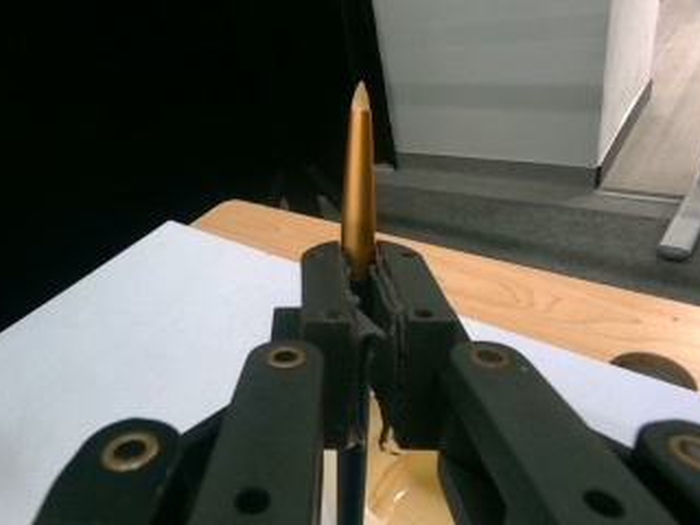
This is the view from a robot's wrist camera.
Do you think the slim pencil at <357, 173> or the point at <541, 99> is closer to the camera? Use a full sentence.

Of the slim pencil at <357, 173> and the point at <541, 99>, the one in front from the camera's view is the slim pencil at <357, 173>.

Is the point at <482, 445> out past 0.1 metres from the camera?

No.

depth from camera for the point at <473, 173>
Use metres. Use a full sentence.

In this image, the depth of the point at <473, 173> is roughly 1.83 metres.

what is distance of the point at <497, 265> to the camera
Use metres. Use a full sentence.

Relative to the camera, the point at <497, 265> sits at a depth of 0.45 metres.

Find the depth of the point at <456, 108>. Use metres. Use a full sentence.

In camera coordinates, the point at <456, 108> has a depth of 1.72 metres.

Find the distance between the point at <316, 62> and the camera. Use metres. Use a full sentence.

The photo places the point at <316, 62> at a depth of 1.32 metres.

